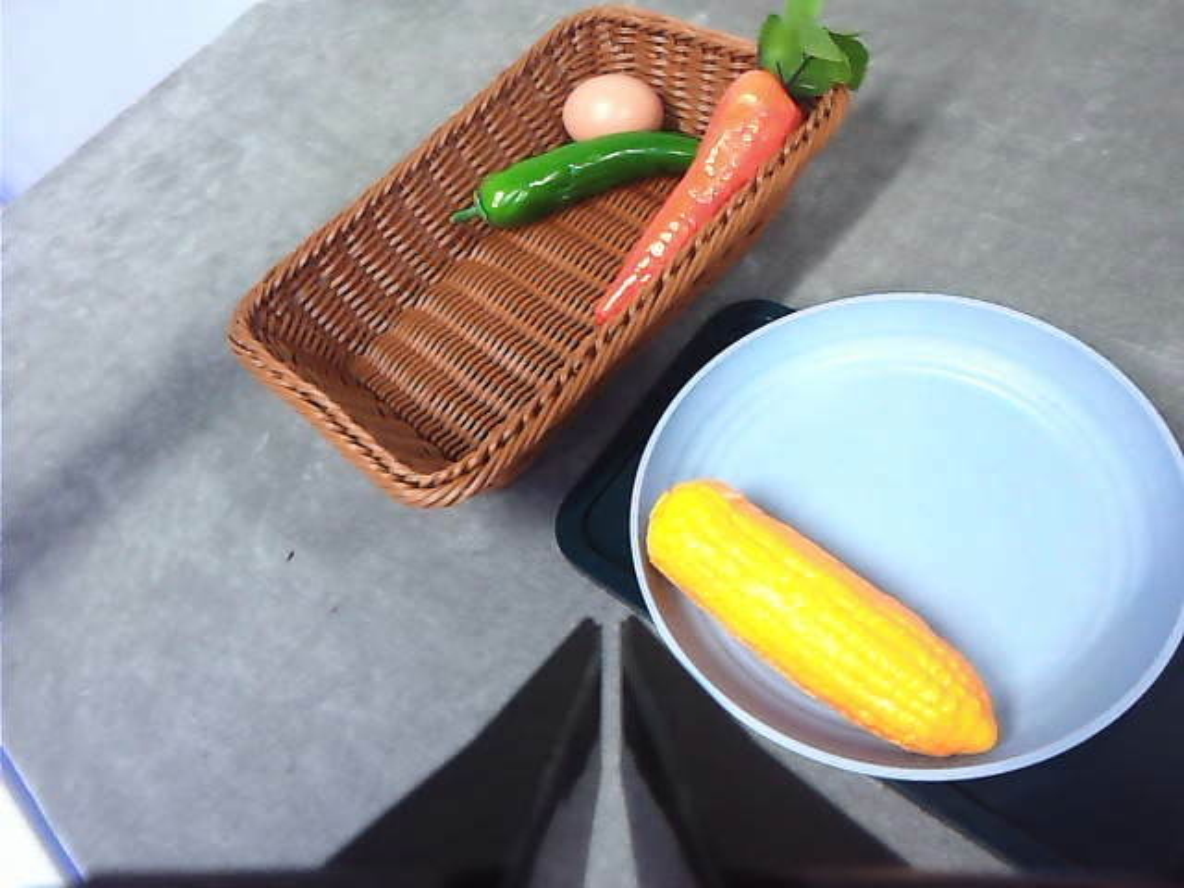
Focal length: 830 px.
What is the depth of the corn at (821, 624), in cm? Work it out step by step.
Real size ≈ 13.5 cm
Opposite edges: (654, 509), (993, 743)
Size in the image = √((993 - 654)² + (743 - 509)²) = 412 px
Distance = focal length × real size / size in the image = 830 × 13.5 / 412 = 27.2 cm
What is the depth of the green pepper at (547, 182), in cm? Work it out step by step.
Real size ≈ 13.7 cm
Opposite edges: (454, 213), (690, 137)
Size in the image = √((690 - 454)² + (213 - 137)²) = 248 px
Distance = focal length × real size / size in the image = 830 × 13.7 / 248 = 45.9 cm
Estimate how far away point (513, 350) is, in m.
0.431
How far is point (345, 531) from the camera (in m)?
0.407
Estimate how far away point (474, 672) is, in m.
0.350
